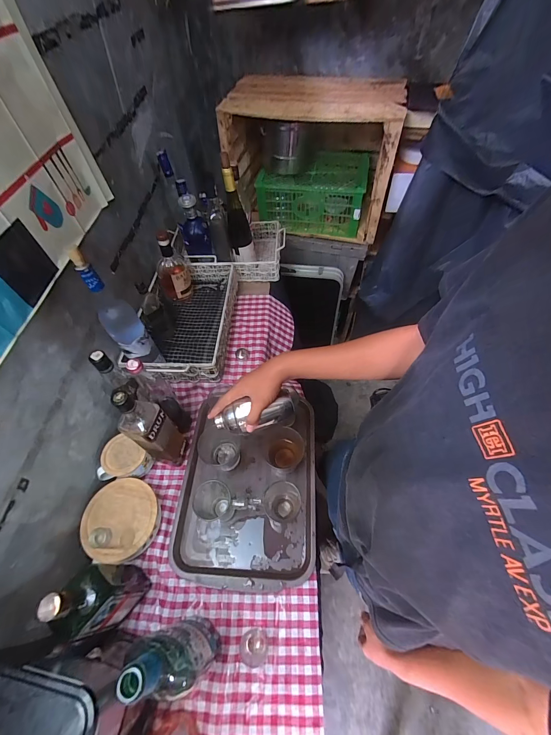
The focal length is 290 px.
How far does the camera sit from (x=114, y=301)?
2.226ft

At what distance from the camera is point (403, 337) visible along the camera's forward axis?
0.440 m

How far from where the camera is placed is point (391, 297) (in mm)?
1267

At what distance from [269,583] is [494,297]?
2.020 ft

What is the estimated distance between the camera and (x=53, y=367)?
1.812 ft

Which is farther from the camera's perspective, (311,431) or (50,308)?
(311,431)

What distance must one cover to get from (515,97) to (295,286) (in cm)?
79.3

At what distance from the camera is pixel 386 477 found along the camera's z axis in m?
0.314

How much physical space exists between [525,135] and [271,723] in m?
1.421

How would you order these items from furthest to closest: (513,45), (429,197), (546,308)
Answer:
1. (429,197)
2. (513,45)
3. (546,308)

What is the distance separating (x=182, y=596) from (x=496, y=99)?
1.374m

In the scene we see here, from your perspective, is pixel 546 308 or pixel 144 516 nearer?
pixel 546 308

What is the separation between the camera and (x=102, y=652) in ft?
1.502

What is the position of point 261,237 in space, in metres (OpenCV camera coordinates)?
(-0.053, -0.499, 1.129)

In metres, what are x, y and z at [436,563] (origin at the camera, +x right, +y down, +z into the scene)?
(0.140, 0.170, 0.256)

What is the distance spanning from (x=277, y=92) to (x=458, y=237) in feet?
2.676

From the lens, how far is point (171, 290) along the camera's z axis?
967 mm

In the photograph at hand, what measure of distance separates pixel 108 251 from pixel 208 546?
72.2 centimetres

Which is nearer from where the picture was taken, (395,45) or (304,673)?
(304,673)

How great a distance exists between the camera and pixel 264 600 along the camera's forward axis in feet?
1.873

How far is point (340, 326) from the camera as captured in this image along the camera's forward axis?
1723 millimetres

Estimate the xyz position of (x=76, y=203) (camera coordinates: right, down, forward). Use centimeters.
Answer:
(-41.7, -34.3, 61.5)

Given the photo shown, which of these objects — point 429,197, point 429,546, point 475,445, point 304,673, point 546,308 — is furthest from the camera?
point 429,197
